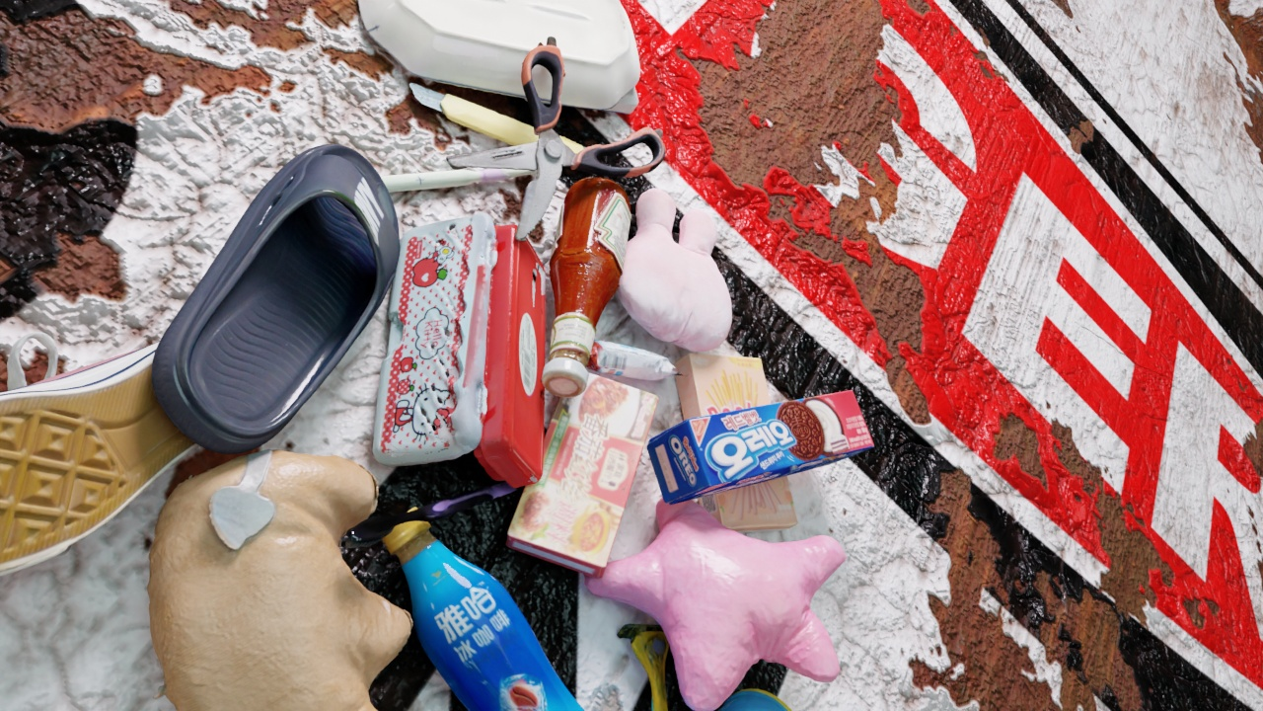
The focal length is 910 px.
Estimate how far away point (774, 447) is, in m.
0.721
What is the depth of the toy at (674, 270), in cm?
81.4
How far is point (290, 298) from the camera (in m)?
0.545
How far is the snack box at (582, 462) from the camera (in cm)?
68.8
